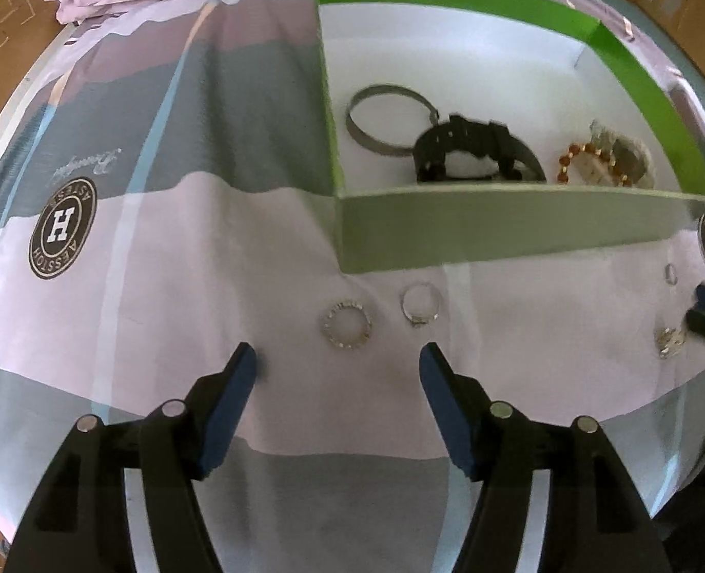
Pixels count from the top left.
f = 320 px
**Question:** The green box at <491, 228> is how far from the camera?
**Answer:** 111mm.

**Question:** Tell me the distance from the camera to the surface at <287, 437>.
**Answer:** 126mm.

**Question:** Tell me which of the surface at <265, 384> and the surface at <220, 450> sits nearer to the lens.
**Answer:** The surface at <220, 450>.

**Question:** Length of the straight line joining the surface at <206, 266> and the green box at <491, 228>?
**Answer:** 127mm.

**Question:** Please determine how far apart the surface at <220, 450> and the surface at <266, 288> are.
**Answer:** 80mm.

